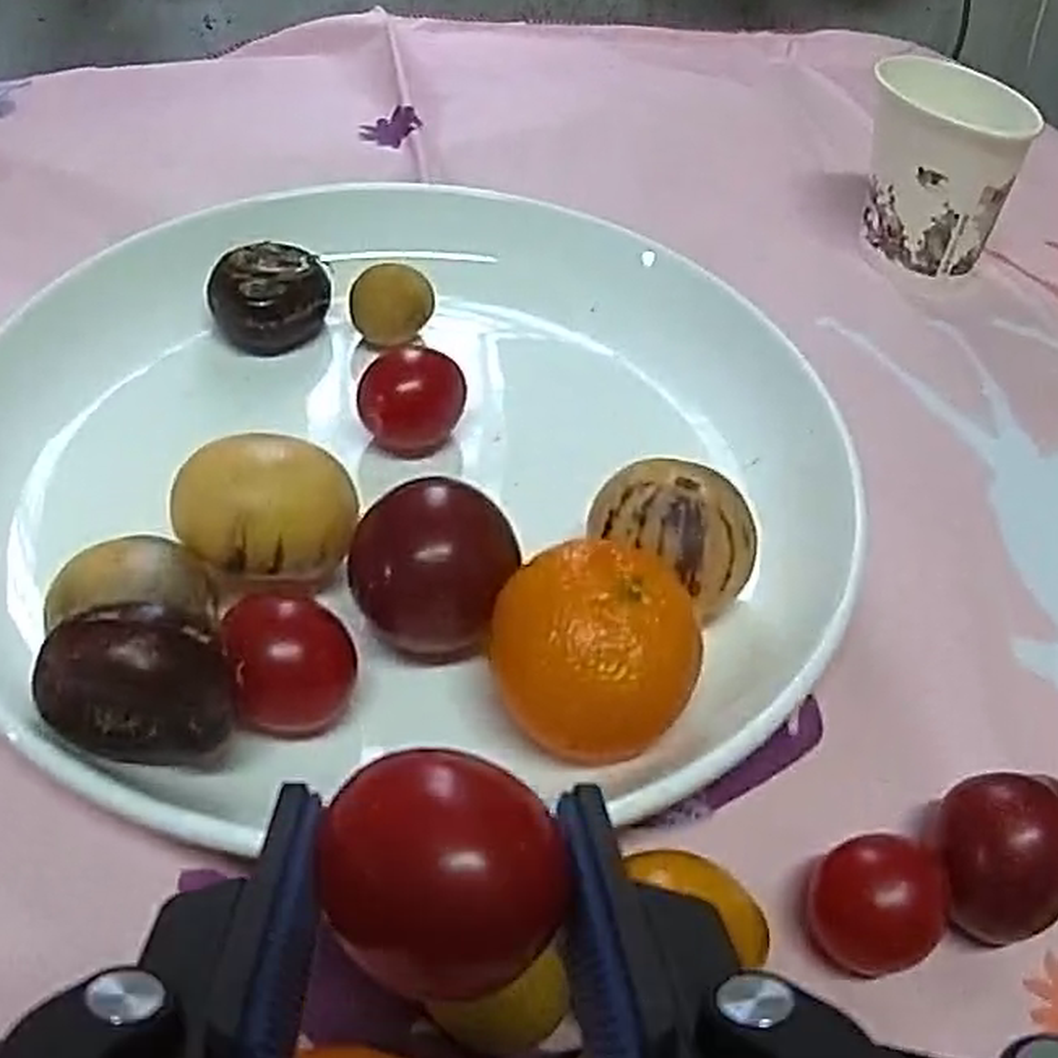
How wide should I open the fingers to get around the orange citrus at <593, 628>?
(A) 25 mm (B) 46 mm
(B)
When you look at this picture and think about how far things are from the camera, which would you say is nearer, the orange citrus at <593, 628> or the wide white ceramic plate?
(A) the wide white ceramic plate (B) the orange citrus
(B)
